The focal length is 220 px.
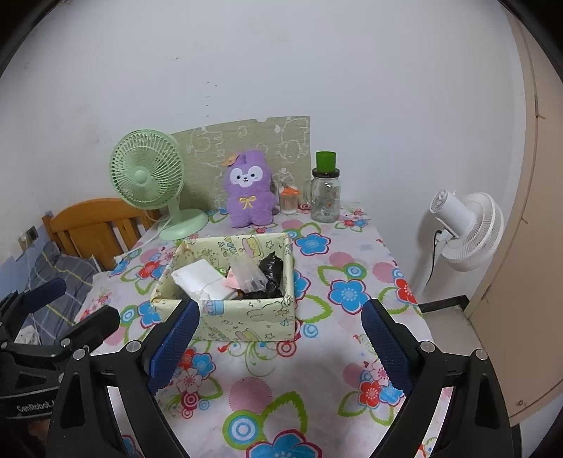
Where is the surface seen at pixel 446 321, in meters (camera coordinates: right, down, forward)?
(1.042, 0.497, 0.989)

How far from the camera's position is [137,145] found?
15.21 inches

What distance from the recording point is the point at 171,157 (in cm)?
42.9

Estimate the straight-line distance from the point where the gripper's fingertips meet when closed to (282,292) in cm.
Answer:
19.4

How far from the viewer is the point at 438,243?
58.2 centimetres

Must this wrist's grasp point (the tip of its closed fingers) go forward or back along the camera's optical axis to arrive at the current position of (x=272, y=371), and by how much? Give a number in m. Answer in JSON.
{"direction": "forward", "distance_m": 0.127}

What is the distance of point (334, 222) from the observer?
0.58 meters

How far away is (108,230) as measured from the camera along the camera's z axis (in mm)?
736

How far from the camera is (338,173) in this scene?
1.680 feet

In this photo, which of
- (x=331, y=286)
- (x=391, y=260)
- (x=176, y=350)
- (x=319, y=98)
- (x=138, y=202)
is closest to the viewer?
(x=176, y=350)

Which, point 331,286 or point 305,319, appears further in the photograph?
point 331,286

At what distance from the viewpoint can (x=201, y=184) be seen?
66.8 centimetres

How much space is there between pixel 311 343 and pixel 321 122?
0.57 meters

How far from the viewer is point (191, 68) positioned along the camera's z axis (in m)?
0.45

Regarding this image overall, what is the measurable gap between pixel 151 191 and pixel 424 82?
0.86m

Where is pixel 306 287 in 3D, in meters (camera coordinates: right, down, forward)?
(0.049, 0.083, 0.387)

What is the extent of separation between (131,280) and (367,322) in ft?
1.70

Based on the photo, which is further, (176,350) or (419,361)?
(176,350)

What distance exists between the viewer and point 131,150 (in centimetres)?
38.8

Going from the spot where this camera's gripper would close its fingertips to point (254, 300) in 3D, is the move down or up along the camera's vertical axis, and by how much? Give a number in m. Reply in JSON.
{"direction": "down", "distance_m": 0.032}

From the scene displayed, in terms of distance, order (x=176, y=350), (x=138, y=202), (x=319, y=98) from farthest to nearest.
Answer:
(x=319, y=98) → (x=138, y=202) → (x=176, y=350)

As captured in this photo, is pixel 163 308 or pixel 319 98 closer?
pixel 163 308

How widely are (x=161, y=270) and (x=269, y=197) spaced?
0.34 metres

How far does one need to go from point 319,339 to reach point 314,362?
4.0 cm

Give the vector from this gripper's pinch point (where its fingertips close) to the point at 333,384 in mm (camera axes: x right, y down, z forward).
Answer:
(68, 149, 101)

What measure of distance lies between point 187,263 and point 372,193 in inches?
23.59

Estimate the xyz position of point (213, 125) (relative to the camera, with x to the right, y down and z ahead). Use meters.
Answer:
(-0.201, -0.347, 0.564)
